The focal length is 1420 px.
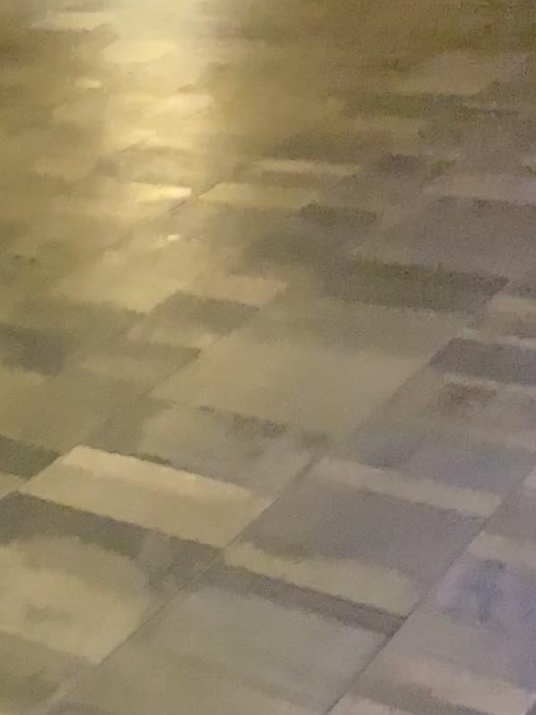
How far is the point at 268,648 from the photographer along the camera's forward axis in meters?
2.70

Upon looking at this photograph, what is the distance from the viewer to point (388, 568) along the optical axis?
292 centimetres

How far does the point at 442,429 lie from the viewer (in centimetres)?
344

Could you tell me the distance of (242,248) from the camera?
4.61 m

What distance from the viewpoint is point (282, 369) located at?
381 centimetres

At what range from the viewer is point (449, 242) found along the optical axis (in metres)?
4.52

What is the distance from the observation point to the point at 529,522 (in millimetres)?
3041
